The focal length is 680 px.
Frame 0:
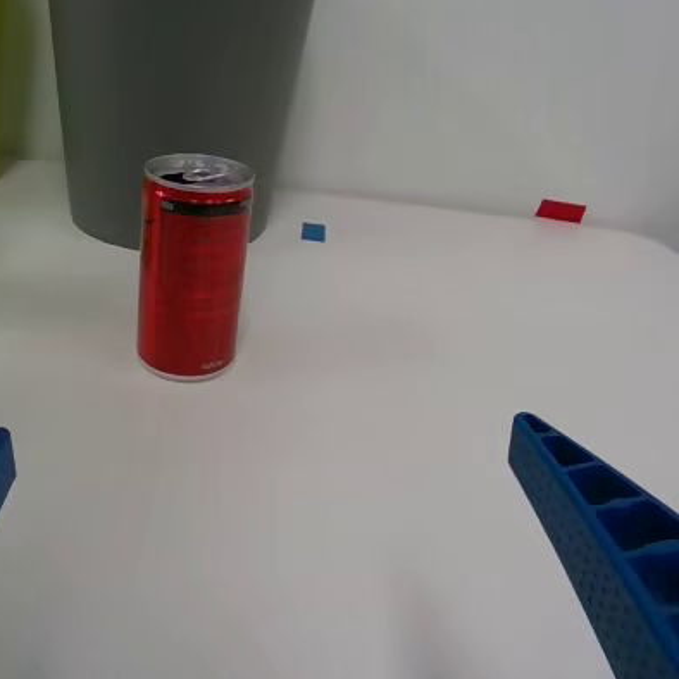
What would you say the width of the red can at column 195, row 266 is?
approximately 5.0 cm
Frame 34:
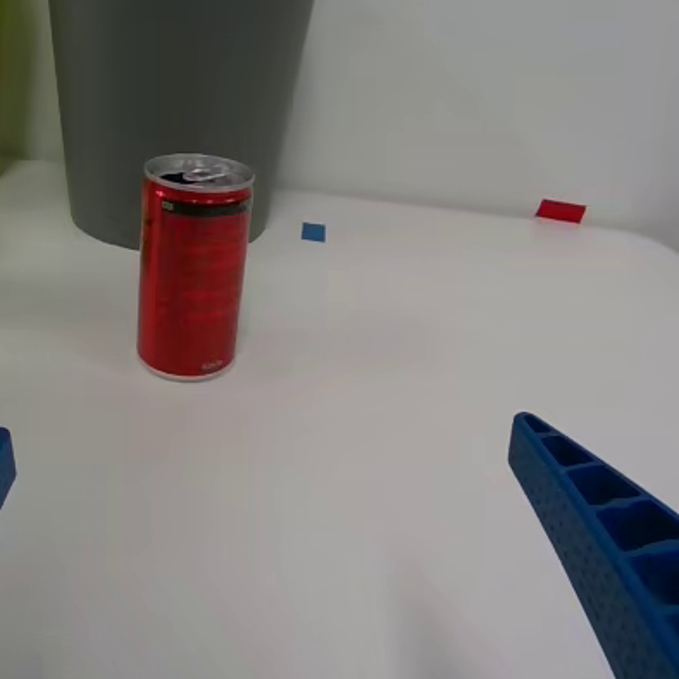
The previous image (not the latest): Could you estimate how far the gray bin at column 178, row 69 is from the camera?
approximately 42.3 cm
